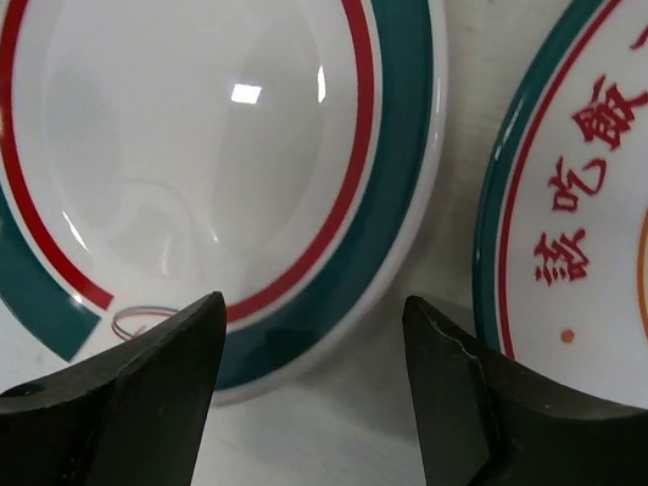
In this image, which is closer: the spot at pixel (299, 374) or the spot at pixel (26, 241)? Tell me briefly.
Looks like the spot at pixel (299, 374).
If you measured straight from the spot at pixel (109, 272) to the spot at pixel (299, 374) with a ruler, what would you get? Measure in centimeters. No need to be exact. Answer in a sentence.
My estimate is 9 cm.
checking depth order, the spot at pixel (239, 307) or the spot at pixel (191, 433) nearer the camera? Answer in a sentence.
The spot at pixel (191, 433) sits closer.
depth of the spot at pixel (94, 100)
Measure in centimeters. No need to be exact. Tell me briefly.
18 cm or so.
Let me know the depth of the spot at pixel (109, 272). Measure in centimeters. No need to be exact. Tell me briefly.
19 cm.
What depth would a depth sensor at the camera report for the spot at pixel (66, 38)? Measure in centimeters. No need to be exact. Answer in a sentence.
I'd say 19 cm.
